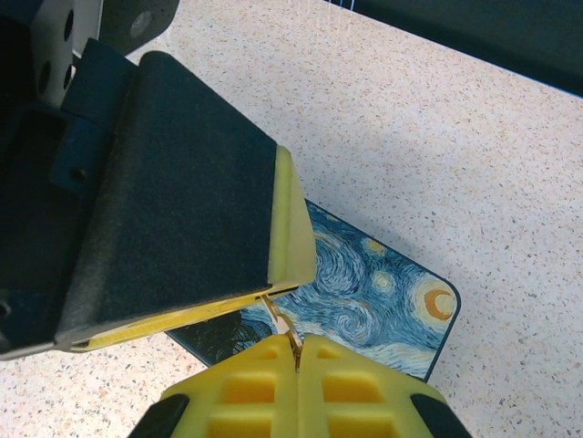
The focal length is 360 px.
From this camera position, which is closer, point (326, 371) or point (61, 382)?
point (326, 371)

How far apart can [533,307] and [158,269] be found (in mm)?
339

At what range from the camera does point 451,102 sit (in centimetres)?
42.1

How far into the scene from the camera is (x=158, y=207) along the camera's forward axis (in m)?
0.065

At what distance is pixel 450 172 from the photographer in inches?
14.57

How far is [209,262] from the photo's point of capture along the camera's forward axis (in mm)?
69

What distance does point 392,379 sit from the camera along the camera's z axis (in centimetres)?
6.9

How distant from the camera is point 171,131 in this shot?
7.1cm

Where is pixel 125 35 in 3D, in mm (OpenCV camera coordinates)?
(-54, -60, 113)

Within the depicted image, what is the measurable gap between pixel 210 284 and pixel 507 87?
1.625 ft

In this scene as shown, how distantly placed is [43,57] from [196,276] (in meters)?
0.047

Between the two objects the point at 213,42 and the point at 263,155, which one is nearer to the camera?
the point at 263,155

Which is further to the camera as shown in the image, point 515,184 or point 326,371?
point 515,184

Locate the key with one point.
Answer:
(281, 321)

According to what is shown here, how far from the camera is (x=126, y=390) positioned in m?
0.266

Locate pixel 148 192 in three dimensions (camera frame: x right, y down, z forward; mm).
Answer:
(-26, -5, 65)

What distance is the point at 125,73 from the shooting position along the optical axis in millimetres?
76

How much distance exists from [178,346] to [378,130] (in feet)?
0.971
